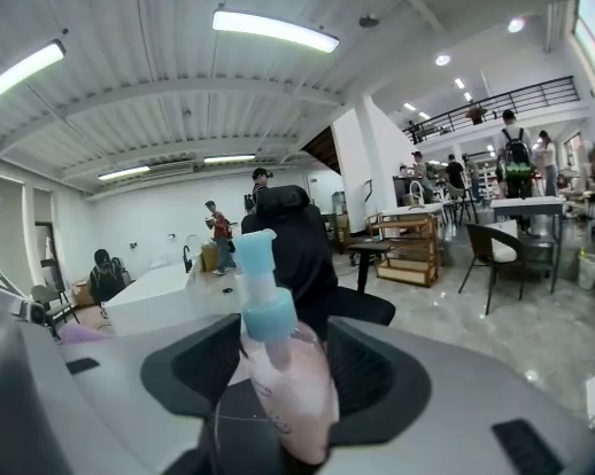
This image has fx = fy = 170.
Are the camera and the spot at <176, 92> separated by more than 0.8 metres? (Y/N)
Y
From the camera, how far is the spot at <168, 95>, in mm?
1437 millimetres
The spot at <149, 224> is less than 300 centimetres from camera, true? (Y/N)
N
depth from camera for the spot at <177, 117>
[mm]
2122 millimetres
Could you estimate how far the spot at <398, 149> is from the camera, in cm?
388.3 centimetres
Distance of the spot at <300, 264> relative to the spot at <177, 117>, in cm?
312.4 centimetres
